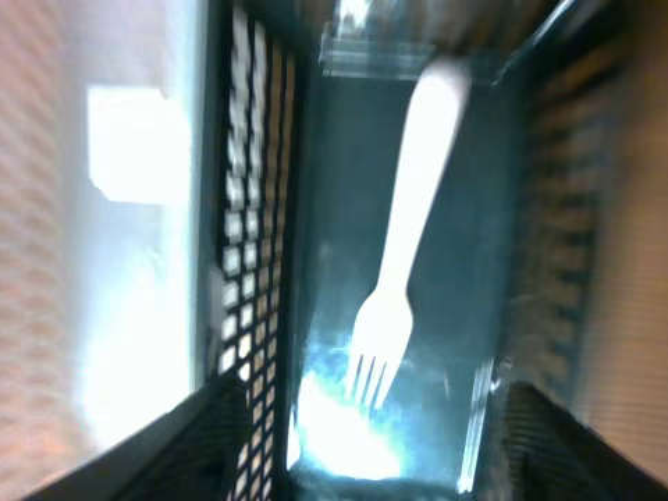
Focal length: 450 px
### Estimate the camera's range to the point at (16, 73). A rough figure will do. Spell it out.
Two hundred forty-five millimetres.

### How do the point at (459, 407) and the point at (149, 440) compare, which is closer to the camera?
The point at (149, 440).

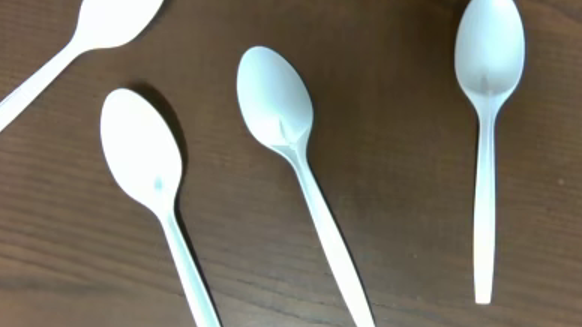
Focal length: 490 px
### Estimate the camera's range to the point at (89, 78). A rough figure will do. Spell it out.
Two hundred eighty-eight millimetres.

### How do the point at (498, 2) and the point at (5, 24) compare, which is closer to the camera?
The point at (498, 2).

